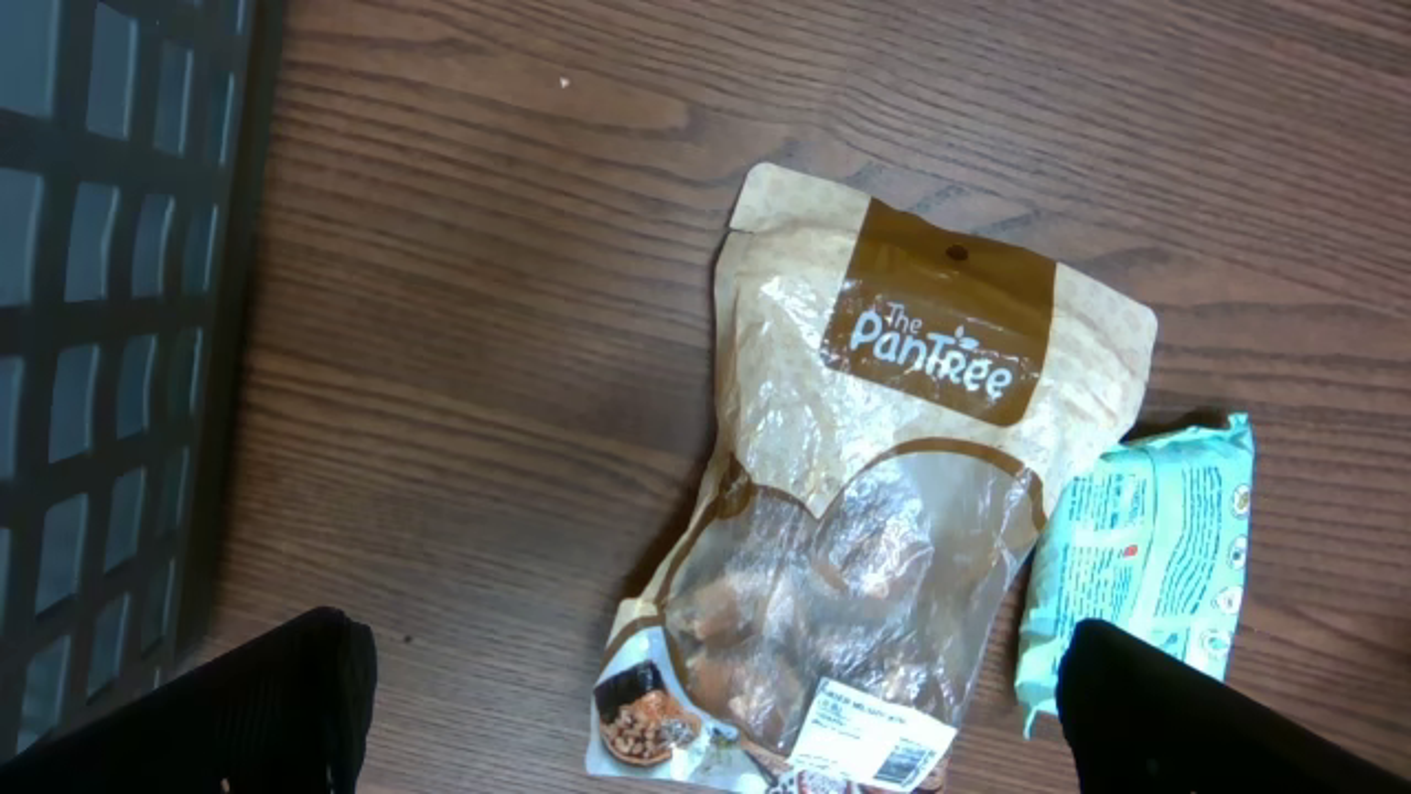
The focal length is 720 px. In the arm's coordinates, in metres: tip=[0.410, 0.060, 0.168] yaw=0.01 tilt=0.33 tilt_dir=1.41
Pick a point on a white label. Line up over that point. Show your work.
White label: at (869, 742)
Spot straight below the gripper: (677, 428)
Offset right in the picture: about 0.066 m
Offset up in the picture: about -0.105 m
Picture right, in the arm's axes = (cos(yaw), sin(yaw)) = (cos(0.01), sin(0.01)) = (1.000, 0.010)
Picture up, in the arm's axes = (-sin(yaw), cos(yaw)) = (-0.010, 1.000)
Move = offset right * picture right + offset up * picture up = 0.066 * (1.000, 0.010) + (-0.105) * (-0.010, 1.000) = (0.067, -0.104) m
Goal = tip + move = (0.410, 0.060) + (0.067, -0.104) = (0.477, -0.044) m
Distance to move = sqrt(0.067^2 + (-0.104)^2) = 0.124 m
Lined up to begin with (within 0.02 m)? 0.124 >= 0.02, so no
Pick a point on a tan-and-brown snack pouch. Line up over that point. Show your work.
Tan-and-brown snack pouch: at (933, 362)
Spot straight below the gripper: (677, 428)
Offset right in the picture: about 0.082 m
Offset up in the picture: about 0.028 m
Picture right, in the arm's axes = (cos(yaw), sin(yaw)) = (cos(0.01), sin(0.01)) = (1.000, 0.010)
Picture up, in the arm's axes = (-sin(yaw), cos(yaw)) = (-0.010, 1.000)
Move = offset right * picture right + offset up * picture up = 0.082 * (1.000, 0.010) + 0.028 * (-0.010, 1.000) = (0.082, 0.029) m
Goal = tip + move = (0.410, 0.060) + (0.082, 0.029) = (0.492, 0.089) m
Distance to move = sqrt(0.082^2 + 0.029^2) = 0.087 m
Lined up to begin with (within 0.02 m)? 0.087 >= 0.02, so no
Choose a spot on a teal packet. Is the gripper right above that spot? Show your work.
Teal packet: at (1143, 541)
Spot straight below the gripper: (677, 428)
Offset right in the picture: about 0.165 m
Offset up in the picture: about -0.036 m
Picture right, in the arm's axes = (cos(yaw), sin(yaw)) = (cos(0.01), sin(0.01)) = (1.000, 0.010)
Picture up, in the arm's axes = (-sin(yaw), cos(yaw)) = (-0.010, 1.000)
Move = offset right * picture right + offset up * picture up = 0.165 * (1.000, 0.010) + (-0.036) * (-0.010, 1.000) = (0.165, -0.034) m
Goal = tip + move = (0.410, 0.060) + (0.165, -0.034) = (0.575, 0.026) m
Distance to move = sqrt(0.165^2 + (-0.034)^2) = 0.168 m
Lined up (within 0.02 m)? 0.168 >= 0.02, so no
